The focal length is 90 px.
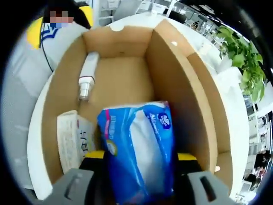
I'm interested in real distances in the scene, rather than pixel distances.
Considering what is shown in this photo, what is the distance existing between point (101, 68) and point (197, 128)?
0.674 feet

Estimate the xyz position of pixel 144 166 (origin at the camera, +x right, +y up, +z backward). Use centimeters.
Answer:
(0.4, -5.1, -7.0)

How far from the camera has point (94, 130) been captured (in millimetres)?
128

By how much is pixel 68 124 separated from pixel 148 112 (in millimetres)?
85

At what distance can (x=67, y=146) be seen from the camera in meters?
0.063

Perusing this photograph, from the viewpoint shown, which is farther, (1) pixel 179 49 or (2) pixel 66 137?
(1) pixel 179 49

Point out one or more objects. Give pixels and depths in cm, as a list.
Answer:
- white tube [87,76]: 12.9 cm
- small white carton [75,143]: 6.7 cm
- pack [138,153]: 7.4 cm

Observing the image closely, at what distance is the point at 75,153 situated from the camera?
0.207 ft

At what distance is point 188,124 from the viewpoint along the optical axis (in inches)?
3.52

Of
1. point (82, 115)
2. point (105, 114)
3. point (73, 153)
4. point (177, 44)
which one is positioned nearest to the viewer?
point (73, 153)

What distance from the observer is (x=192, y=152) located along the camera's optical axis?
0.264 feet

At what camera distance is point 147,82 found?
18.1cm

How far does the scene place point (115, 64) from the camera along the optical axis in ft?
0.600

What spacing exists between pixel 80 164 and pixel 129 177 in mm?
51

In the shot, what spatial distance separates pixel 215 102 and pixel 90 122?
26.4cm

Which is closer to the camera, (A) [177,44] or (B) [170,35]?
(B) [170,35]

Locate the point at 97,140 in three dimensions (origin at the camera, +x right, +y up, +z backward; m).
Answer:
(-0.069, -0.048, -0.125)

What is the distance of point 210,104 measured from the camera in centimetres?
17.4
